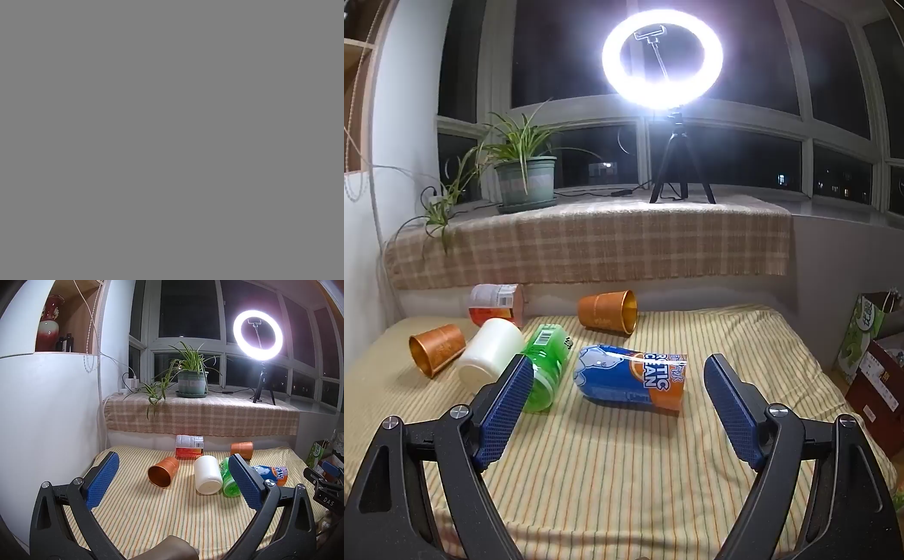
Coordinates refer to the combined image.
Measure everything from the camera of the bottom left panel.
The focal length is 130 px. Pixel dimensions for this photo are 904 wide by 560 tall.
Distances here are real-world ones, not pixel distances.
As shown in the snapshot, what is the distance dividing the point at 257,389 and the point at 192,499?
1.699 feet

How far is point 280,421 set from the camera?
0.454m

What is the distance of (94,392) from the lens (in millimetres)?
461

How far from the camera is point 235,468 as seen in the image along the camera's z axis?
3.53 inches

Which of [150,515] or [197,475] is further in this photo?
[197,475]

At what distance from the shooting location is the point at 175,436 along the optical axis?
0.522 m

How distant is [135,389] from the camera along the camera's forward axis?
27.99 inches

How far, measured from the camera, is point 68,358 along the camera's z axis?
295 millimetres

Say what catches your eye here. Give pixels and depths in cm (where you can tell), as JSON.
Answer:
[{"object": "checked cloth", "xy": [202, 418], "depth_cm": 48.9}, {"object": "green cup", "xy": [229, 479], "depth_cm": 28.0}, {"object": "potted plant", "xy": [191, 383], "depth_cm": 55.0}, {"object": "copper cup", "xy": [163, 471]}, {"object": "tripod", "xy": [263, 376], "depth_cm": 49.1}, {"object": "striped yellow tabletop", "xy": [150, 517], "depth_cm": 23.4}]

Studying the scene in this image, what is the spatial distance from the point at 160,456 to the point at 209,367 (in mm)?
986

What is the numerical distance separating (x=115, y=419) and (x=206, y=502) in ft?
1.499

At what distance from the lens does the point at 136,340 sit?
0.839 meters

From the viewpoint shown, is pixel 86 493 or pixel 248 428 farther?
pixel 248 428

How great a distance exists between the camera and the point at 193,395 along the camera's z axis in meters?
0.545

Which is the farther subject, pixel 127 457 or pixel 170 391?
pixel 170 391

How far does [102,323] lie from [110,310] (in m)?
0.107

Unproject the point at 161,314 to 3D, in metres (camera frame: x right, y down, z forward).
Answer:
(-0.111, -0.984, 1.000)

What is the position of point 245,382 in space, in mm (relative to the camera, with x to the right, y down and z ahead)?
(720, -331, 1138)
